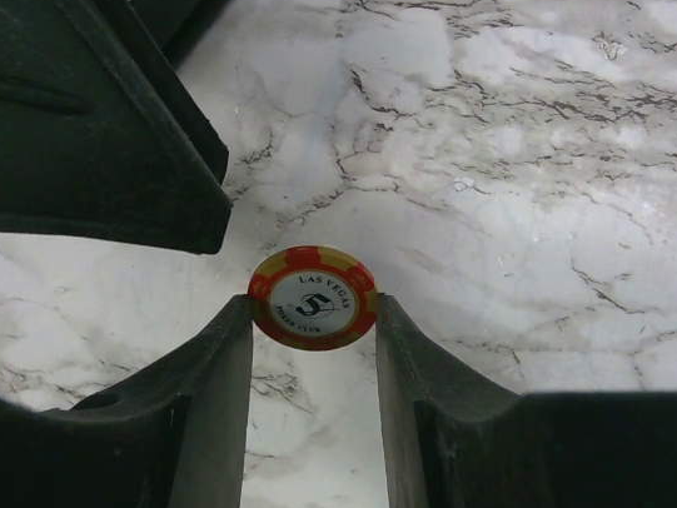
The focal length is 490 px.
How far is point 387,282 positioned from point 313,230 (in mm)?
37

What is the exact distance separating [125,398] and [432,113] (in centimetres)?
15.1

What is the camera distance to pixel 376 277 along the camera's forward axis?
0.648 ft

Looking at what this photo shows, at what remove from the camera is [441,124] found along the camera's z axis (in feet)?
0.611

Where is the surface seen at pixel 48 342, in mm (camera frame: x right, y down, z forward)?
(-143, 43, 241)

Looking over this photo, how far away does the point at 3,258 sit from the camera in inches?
9.59

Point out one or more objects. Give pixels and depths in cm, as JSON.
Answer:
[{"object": "red-and-yellow poker chip", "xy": [312, 297], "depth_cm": 14.5}]

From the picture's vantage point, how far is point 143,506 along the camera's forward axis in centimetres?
6.1

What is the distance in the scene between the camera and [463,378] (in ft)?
0.276

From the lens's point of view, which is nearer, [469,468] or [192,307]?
[469,468]

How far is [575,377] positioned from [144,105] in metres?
0.171

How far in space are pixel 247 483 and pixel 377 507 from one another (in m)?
0.059

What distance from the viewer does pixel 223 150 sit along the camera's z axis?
135 millimetres

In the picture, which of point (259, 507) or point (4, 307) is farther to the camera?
point (4, 307)

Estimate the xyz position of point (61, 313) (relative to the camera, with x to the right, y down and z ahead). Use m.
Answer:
(-0.134, 0.029, 0.237)

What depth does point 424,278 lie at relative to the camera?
7.59 inches

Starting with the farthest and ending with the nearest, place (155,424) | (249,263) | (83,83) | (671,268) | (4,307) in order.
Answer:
(4,307) > (249,263) > (671,268) > (83,83) > (155,424)

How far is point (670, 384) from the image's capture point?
174 millimetres
